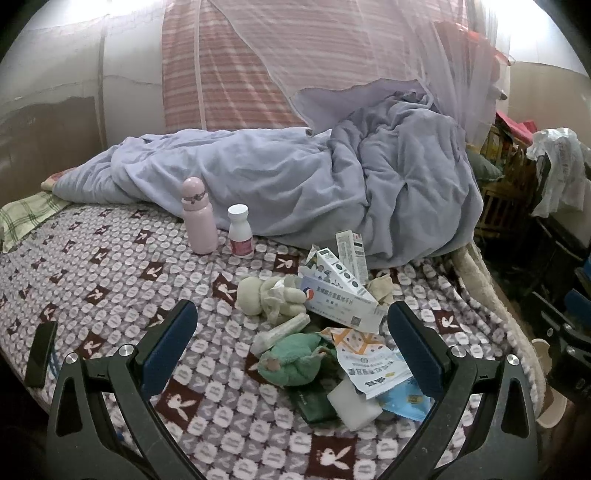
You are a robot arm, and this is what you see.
Would a block dropped immediately to the image-right of the pink bottle seen at <200, 222> crowd the space between the pink bottle seen at <200, 222> and the green plush toy seen at <296, 360>? Answer: Yes.
Pulled directly away from the camera, would the small white-capped bottle seen at <240, 233> lead the way ahead of the green plush toy seen at <296, 360>? Answer: Yes.
With x increasing rightward in the image, would sorting the list [the pink bottle seen at <200, 222>, the white block seen at <351, 404>] by ascending x leave it unchanged? Answer: Yes.
Would the small white-capped bottle seen at <240, 233> take up less of the picture if it were relocated to the printed paper sachet seen at <369, 364>'s position? Answer: No.
Suppose one were moved onto the camera's line of sight to the other, both keeping their distances. Which of the pink bottle seen at <200, 222> or the printed paper sachet seen at <369, 364> would be blocked? Answer: The pink bottle.
